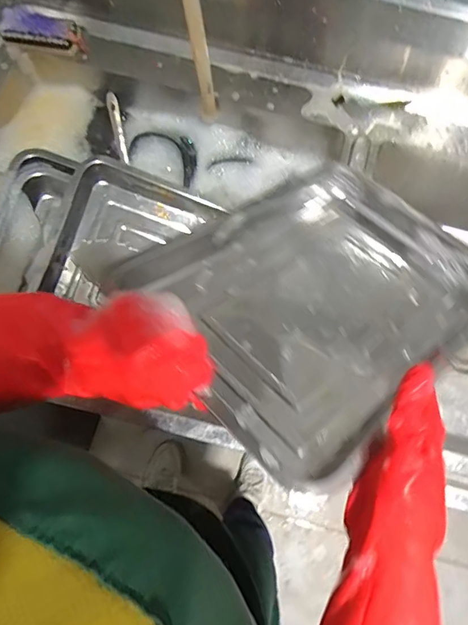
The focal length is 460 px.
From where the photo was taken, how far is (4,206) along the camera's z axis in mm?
682

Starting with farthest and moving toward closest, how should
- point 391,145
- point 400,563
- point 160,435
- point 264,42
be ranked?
point 160,435, point 264,42, point 391,145, point 400,563

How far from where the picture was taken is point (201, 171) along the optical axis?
2.475 feet

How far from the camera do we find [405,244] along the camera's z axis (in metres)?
0.584

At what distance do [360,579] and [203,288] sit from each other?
305 mm

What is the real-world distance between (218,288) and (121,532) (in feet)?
0.934

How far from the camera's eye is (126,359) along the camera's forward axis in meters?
0.355

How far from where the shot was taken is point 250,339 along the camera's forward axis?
0.456 metres

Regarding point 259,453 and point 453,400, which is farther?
point 453,400

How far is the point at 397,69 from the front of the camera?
65.6 centimetres

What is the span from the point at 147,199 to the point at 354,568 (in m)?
0.584

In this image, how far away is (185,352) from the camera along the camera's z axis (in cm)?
36.0

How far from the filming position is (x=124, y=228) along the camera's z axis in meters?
0.719

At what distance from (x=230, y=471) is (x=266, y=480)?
4.51 inches

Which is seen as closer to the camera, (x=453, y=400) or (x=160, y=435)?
(x=453, y=400)

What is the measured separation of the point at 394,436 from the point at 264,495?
0.922m

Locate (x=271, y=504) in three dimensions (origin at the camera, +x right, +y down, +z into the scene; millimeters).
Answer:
(104, 522, 1233)

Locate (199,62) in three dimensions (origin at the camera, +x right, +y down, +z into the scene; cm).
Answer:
(-4.3, -32.5, 60.0)

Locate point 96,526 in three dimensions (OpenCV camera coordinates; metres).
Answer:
(-0.070, 0.110, 0.241)

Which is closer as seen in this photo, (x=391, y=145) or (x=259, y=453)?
(x=259, y=453)

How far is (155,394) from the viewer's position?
36.6 cm

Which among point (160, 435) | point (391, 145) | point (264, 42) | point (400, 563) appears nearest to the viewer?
point (400, 563)

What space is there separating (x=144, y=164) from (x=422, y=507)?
0.660m
